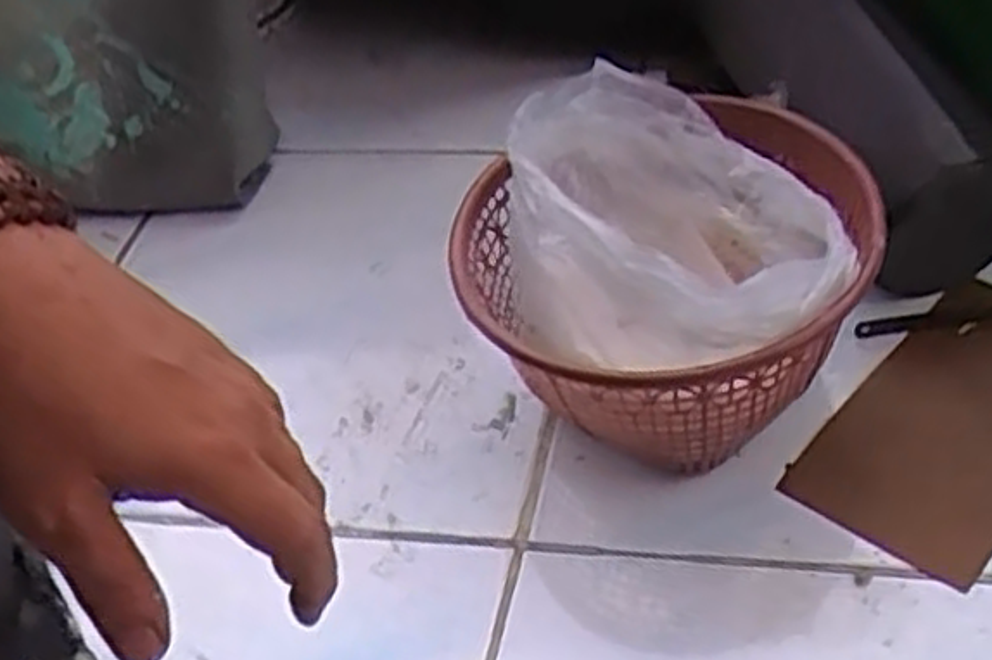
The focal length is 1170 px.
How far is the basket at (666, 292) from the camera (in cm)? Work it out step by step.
Edges: (494, 160), (826, 359)
Real span ≈ 19.0 cm
Span in pixels = √((826 − 494)² + (359 − 160)²) = 387 px
Distance from the camera = focal length × real span / span in pixels = 1170 × 19.0 / 387 = 57.4 cm
